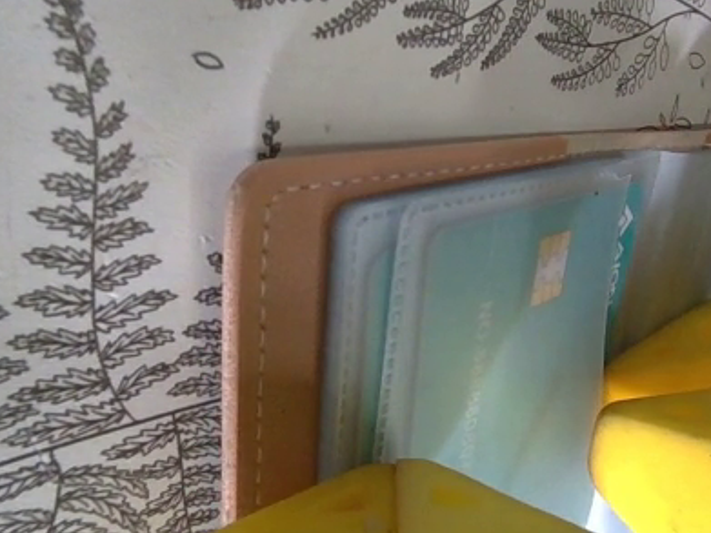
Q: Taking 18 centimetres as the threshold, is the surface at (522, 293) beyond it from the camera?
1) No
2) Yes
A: 1) No
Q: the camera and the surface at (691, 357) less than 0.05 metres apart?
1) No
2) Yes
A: 1) No
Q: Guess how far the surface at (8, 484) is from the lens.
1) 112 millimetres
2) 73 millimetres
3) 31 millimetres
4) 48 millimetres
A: 2) 73 millimetres
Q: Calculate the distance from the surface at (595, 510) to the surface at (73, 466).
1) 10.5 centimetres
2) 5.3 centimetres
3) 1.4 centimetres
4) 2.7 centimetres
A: 1) 10.5 centimetres
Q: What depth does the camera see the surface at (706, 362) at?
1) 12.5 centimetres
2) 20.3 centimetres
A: 1) 12.5 centimetres
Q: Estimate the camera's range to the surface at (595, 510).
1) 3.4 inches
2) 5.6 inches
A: 2) 5.6 inches
